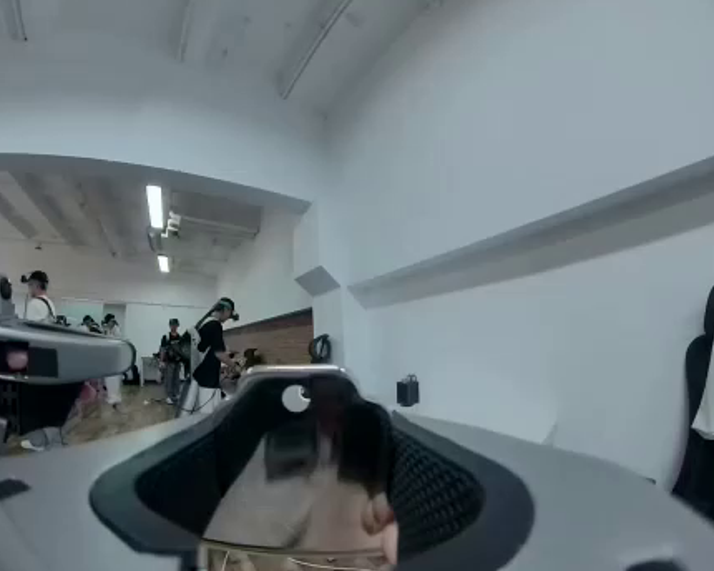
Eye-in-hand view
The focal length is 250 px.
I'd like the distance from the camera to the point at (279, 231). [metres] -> Approximately 2.79 m.
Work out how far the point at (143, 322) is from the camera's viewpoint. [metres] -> 4.29 m from the camera.
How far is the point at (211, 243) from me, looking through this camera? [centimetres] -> About 394 cm.
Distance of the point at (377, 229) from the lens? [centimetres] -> The depth is 146 cm.
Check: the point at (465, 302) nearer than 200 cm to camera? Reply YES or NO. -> YES
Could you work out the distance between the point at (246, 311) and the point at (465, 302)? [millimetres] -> Approximately 3213 mm.
